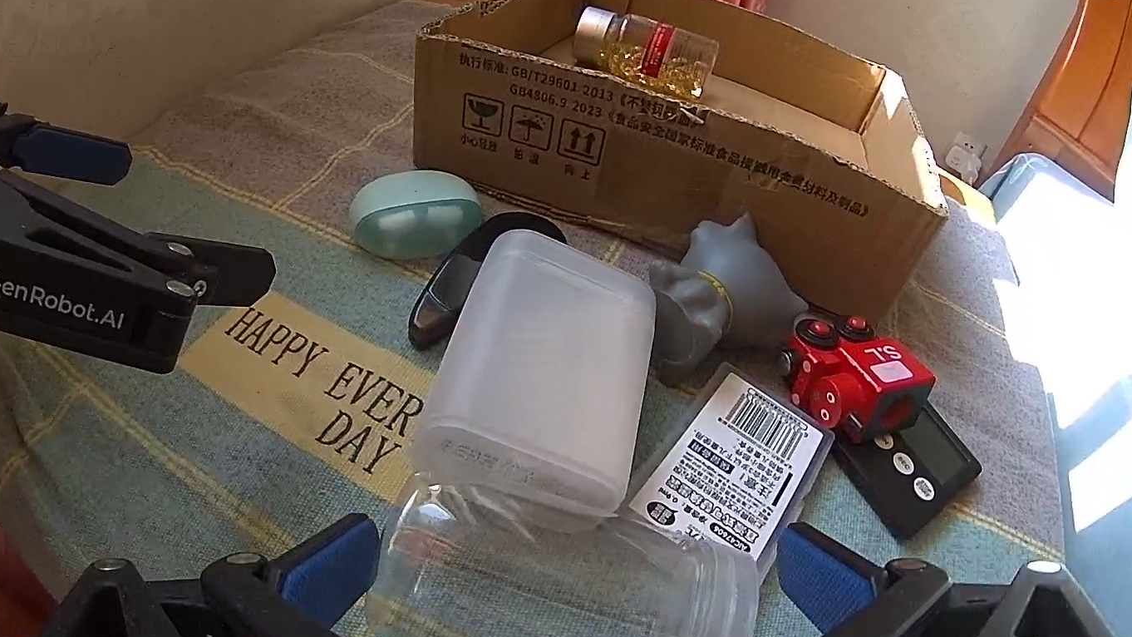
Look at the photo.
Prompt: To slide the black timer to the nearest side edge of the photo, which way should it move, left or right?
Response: Right

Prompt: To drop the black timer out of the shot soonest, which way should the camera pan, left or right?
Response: Left

